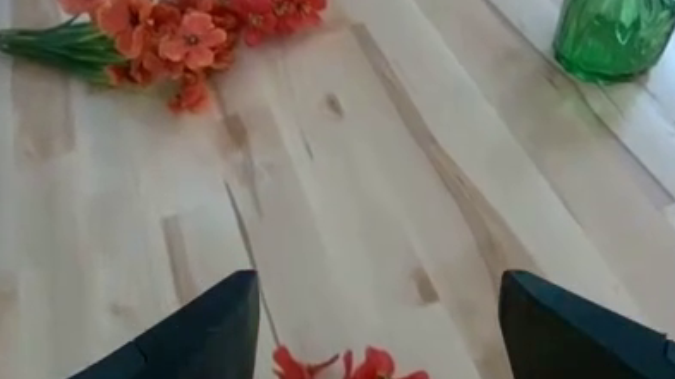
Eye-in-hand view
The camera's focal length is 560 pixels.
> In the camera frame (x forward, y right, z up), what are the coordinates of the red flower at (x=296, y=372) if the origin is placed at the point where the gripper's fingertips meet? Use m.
[0.161, -0.032, -0.064]
